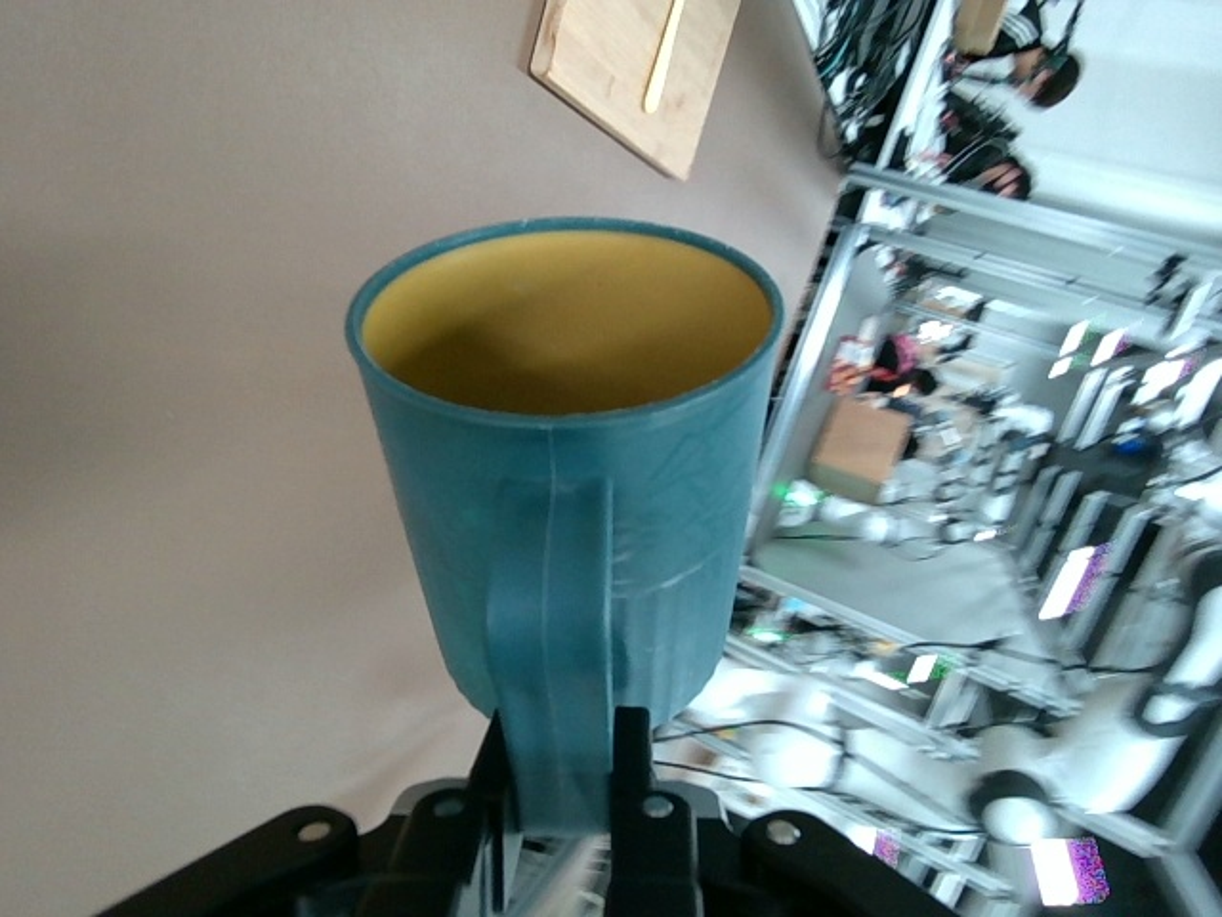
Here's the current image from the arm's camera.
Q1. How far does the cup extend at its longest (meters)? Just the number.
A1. 0.109

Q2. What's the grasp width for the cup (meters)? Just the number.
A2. 0.066

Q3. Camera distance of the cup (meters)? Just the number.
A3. 0.175

